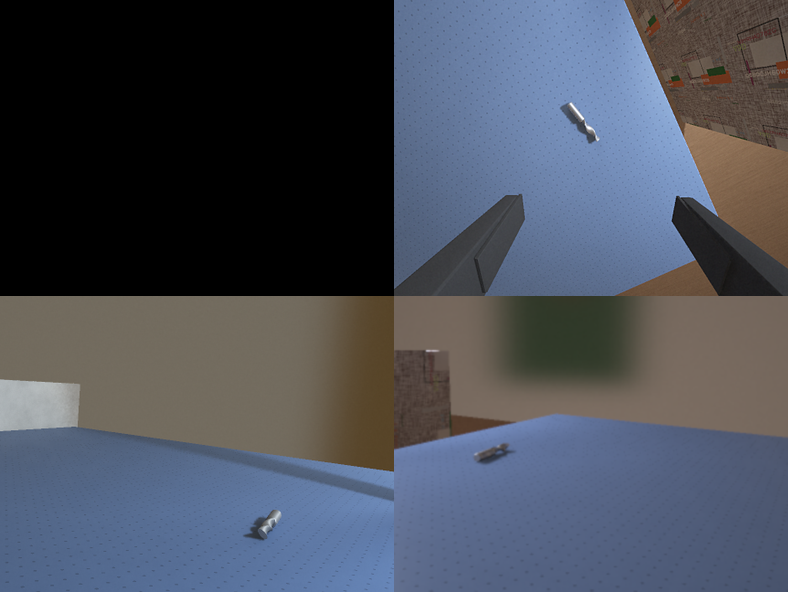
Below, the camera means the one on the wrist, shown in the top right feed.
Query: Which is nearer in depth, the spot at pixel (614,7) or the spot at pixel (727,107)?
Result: the spot at pixel (614,7)
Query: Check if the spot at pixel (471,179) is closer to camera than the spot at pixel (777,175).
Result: yes
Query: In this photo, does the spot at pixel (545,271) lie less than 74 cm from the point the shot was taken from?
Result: yes
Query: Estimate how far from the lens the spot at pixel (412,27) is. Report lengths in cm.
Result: around 27.6 cm
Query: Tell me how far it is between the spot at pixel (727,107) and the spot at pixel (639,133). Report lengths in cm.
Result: around 62.5 cm
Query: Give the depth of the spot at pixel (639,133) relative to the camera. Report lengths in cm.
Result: around 33.8 cm
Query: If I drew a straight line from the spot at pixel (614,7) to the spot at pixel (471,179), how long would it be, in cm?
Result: around 41.0 cm
